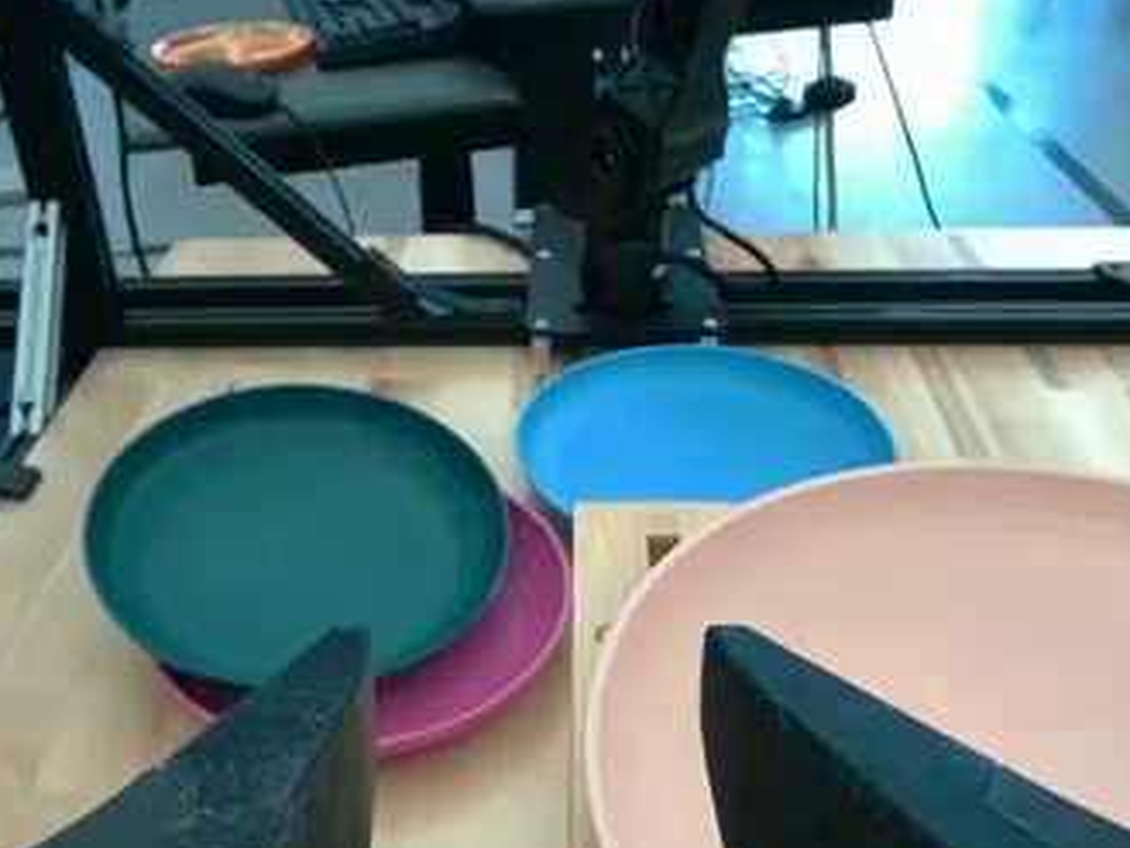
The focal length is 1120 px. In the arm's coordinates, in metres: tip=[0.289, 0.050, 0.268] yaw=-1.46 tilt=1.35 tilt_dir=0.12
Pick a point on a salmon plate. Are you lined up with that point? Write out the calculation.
Salmon plate: at (1073, 712)
Where the gripper would land if it went straight down: below the picture
Offset right in the picture ≈ 0.130 m
Offset up in the picture ≈ 0.103 m
Picture right, in the arm's axes = (cos(yaw), sin(yaw)) = (cos(-1.46), sin(-1.46)) = (0.111, -0.994)
Picture up, in the arm's axes = (-sin(yaw), cos(yaw)) = (0.994, 0.111)
Move = offset right × picture right + offset up × picture up = 0.130 × (0.111, -0.994) + 0.103 × (0.994, 0.111) = (0.117, -0.118) m
Goal = tip + move = (0.289, 0.050) + (0.117, -0.118) = (0.406, -0.068) m
Distance to move = √(0.117² + (-0.118)²) = 0.166 m
Lined up (within 0.02 m)? 0.166 ≥ 0.02, so no
